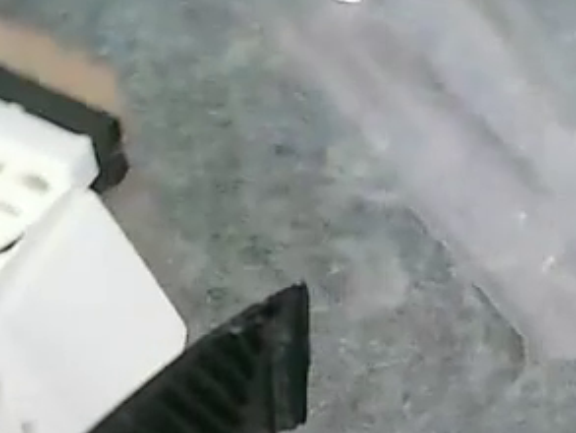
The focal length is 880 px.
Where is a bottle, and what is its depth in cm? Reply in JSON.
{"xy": [392, 14], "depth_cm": 18.9}
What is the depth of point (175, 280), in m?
0.22
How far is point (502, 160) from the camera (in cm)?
20.3
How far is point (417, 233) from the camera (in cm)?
21.2
